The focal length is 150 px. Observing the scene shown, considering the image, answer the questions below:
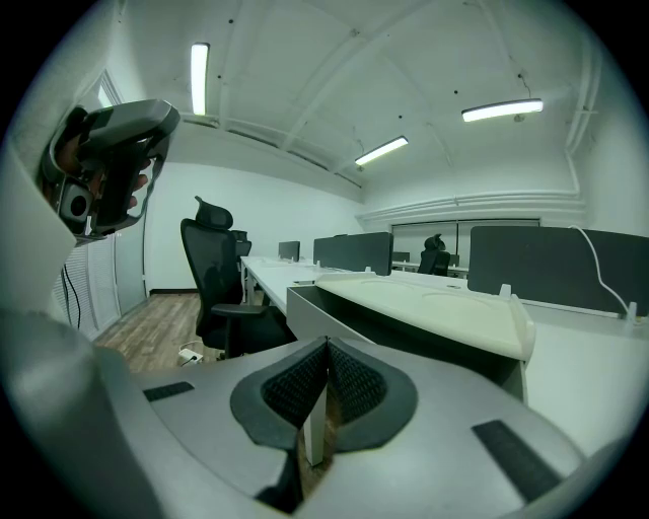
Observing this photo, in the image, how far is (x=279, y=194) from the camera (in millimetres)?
3294

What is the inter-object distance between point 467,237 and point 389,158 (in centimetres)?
276.3

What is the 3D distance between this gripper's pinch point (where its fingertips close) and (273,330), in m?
0.734

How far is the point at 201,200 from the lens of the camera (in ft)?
2.227

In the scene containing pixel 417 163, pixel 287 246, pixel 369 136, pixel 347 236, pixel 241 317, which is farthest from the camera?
pixel 417 163

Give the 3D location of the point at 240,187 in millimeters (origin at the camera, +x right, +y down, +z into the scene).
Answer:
(-1823, -1562, 2792)

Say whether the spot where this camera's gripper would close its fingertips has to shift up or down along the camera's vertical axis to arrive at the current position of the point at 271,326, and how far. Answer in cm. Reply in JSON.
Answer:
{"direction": "down", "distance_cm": 30.4}

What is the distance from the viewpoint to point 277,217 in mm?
3288

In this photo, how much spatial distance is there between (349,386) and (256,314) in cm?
57.1

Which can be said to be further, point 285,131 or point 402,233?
point 402,233

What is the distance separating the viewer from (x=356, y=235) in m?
0.988

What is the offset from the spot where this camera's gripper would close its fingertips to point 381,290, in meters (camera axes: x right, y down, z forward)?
(0.078, -0.015, 0.082)

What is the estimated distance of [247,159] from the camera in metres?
2.828

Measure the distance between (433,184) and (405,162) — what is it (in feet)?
3.237

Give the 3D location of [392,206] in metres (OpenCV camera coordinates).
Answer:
(1.870, -1.550, 4.001)

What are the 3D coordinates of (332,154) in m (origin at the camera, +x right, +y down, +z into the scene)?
(0.133, -2.834, 3.584)

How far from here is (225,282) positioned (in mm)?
871

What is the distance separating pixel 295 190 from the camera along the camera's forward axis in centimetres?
353.3

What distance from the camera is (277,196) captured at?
327.0 centimetres

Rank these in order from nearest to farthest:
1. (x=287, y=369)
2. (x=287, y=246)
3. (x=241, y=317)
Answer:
(x=287, y=369)
(x=241, y=317)
(x=287, y=246)

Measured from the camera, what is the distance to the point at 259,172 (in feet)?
9.833

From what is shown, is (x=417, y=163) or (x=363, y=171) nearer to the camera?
(x=417, y=163)

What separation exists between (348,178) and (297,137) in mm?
2183

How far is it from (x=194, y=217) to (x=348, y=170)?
4.245m

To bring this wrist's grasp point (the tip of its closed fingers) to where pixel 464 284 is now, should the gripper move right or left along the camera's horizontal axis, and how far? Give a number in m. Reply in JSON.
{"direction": "right", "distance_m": 0.777}

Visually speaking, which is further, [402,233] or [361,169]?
[402,233]

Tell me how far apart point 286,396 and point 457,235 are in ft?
14.409
